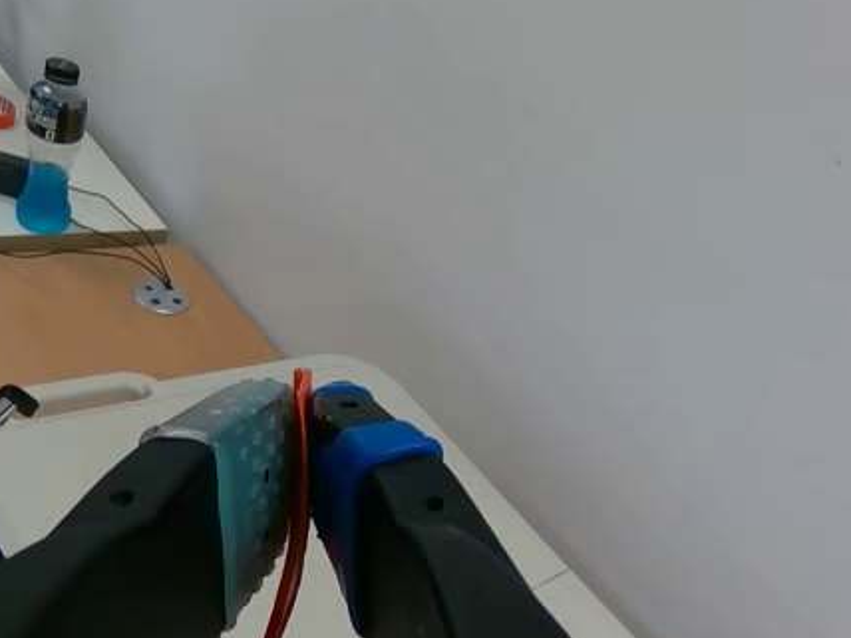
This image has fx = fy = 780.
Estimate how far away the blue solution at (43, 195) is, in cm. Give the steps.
Real size ≈ 9.2 cm
Endpoints: (43, 163), (43, 233)
Size in pixels = 233 - 163 = 70 px
Depth = focal length * real size / size in pixels = 780 * 9.2 / 70 = 102.5 cm
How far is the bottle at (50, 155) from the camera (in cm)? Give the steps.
Real size ≈ 22.7 cm
Endpoints: (41, 233), (63, 58)
Size in pixels = sqrt((63 - 41)^2 + (233 - 58)^2) = 176 px
Depth = focal length * real size / size in pixels = 780 * 22.7 / 176 = 100.6 cm
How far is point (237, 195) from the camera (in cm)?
103.0
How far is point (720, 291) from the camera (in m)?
0.60
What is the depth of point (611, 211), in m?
0.66
